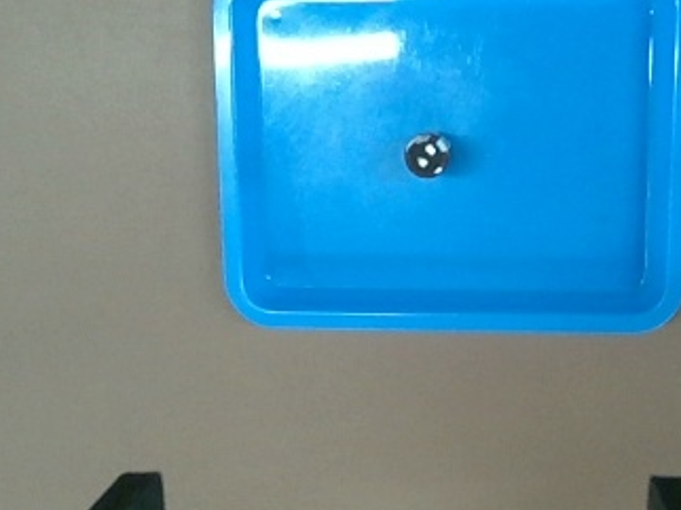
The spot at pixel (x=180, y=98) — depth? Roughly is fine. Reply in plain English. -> The spot at pixel (x=180, y=98) sits 63 centimeters from the camera.
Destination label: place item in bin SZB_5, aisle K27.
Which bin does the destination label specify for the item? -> SZB_5
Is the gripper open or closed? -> The gripper is open, as its two fingers are widely separated.
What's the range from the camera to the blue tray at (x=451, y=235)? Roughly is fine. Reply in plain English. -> The depth of the blue tray at (x=451, y=235) is 61 centimeters.
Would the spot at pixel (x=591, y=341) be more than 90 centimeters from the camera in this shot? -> no
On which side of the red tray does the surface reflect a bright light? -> The tray is blue, not red.
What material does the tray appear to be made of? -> Smooth, glossy plastic
